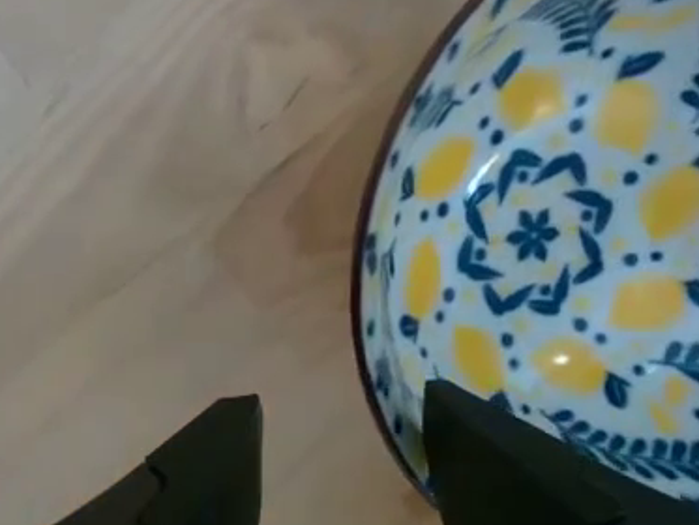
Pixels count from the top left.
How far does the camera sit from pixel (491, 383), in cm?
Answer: I'd estimate 14.1 cm.
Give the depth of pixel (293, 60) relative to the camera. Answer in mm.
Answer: Looks like 143 mm.
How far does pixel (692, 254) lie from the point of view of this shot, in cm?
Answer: Close to 14.7 cm.
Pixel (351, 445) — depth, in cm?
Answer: That's 16.5 cm.
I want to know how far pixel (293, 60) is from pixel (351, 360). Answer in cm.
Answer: The distance is about 7.6 cm.
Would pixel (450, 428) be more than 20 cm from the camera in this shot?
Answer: nope
